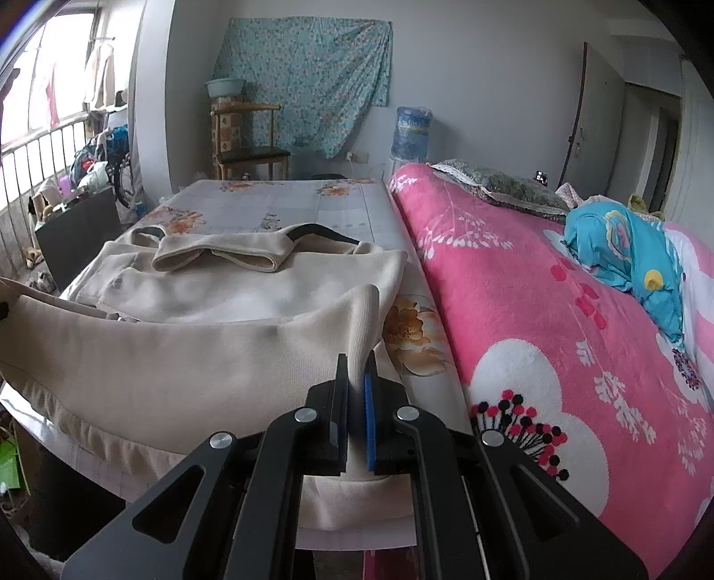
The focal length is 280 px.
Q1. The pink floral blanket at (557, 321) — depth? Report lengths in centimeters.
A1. 27.9 centimeters

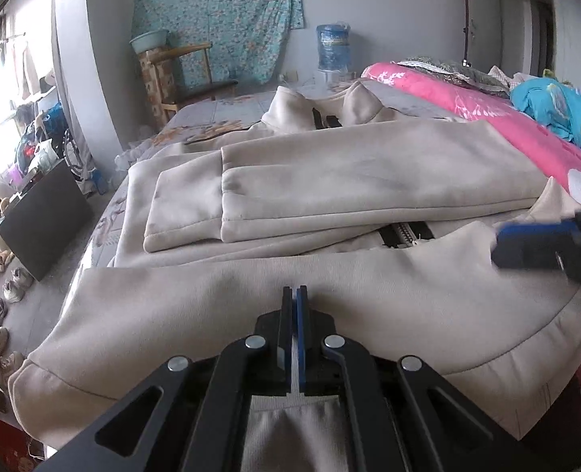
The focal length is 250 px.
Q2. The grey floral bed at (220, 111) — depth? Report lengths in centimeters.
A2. 48.3 centimeters

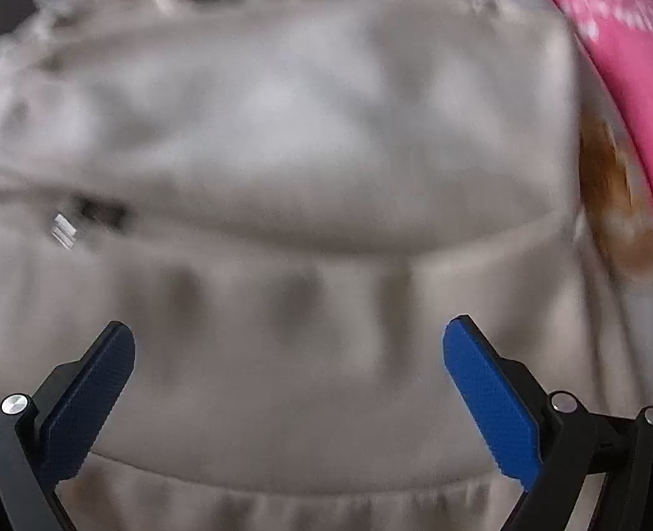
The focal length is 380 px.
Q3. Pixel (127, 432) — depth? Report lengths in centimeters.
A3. 12.8 centimeters

